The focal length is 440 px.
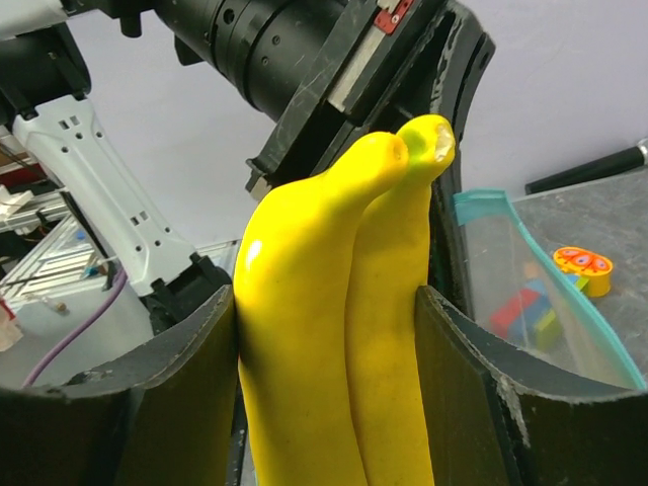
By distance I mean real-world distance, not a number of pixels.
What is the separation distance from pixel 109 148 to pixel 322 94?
0.342m

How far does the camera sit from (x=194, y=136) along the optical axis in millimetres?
695

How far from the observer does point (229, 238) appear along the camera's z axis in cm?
80.6

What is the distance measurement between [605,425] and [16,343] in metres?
0.836

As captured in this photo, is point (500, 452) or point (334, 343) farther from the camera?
point (334, 343)

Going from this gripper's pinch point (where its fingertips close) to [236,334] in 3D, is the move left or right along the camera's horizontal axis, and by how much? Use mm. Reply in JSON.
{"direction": "left", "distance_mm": 27}

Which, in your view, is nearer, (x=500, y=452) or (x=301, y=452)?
(x=500, y=452)

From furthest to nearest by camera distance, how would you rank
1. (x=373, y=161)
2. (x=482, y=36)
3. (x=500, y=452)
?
(x=482, y=36) > (x=373, y=161) > (x=500, y=452)

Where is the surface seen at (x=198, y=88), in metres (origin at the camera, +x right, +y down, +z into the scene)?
(-0.186, -0.230, 0.655)

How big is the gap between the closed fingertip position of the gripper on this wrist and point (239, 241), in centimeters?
66.1

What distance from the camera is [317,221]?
110mm

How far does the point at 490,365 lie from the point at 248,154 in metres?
0.673

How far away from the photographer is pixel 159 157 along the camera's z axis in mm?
713

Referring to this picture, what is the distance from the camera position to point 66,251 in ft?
3.117

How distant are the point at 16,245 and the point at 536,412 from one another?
1.447 m

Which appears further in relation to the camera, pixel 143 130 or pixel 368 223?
pixel 143 130

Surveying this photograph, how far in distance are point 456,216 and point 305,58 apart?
8.3cm

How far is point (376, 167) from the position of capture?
3.87 inches

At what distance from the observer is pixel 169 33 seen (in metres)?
0.611

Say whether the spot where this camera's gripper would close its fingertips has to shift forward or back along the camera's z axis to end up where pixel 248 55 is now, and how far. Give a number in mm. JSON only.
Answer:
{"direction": "forward", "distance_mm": 25}

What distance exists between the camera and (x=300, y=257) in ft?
0.372

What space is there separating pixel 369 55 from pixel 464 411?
11.2 centimetres

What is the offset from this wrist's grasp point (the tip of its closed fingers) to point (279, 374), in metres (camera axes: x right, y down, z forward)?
(-0.014, 0.019, -0.028)

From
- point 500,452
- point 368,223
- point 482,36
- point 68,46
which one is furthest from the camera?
point 68,46

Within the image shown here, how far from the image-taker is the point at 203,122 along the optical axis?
682mm

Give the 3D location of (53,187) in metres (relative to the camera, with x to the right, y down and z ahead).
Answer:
(-0.795, -0.162, 1.298)

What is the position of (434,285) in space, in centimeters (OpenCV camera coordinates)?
(4.4, 1.7, 17.3)
